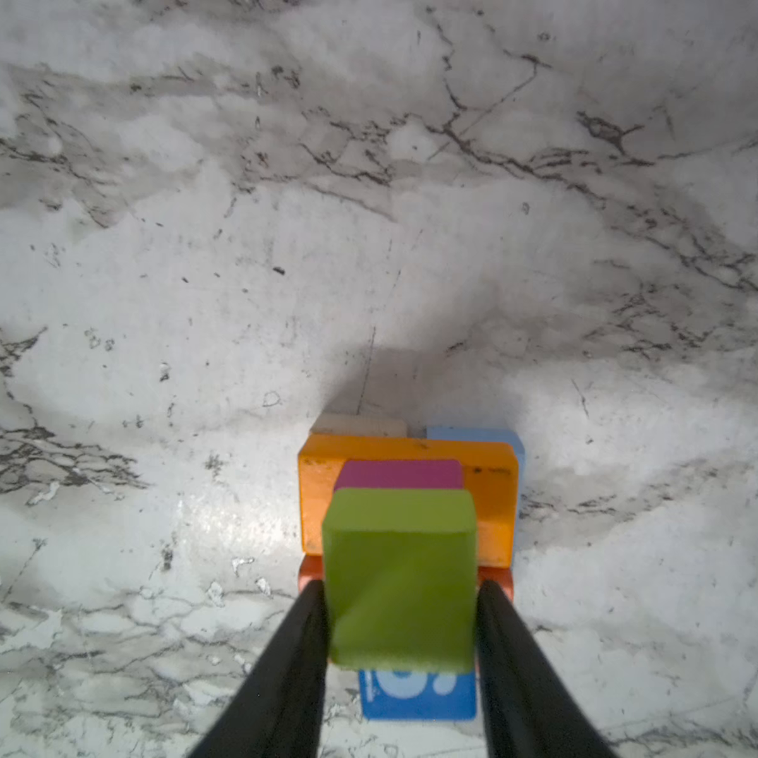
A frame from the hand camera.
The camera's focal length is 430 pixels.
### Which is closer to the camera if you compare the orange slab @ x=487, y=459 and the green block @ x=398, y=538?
the green block

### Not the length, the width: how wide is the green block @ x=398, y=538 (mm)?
about 29 mm

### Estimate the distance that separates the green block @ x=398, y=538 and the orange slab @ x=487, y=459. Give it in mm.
about 40 mm

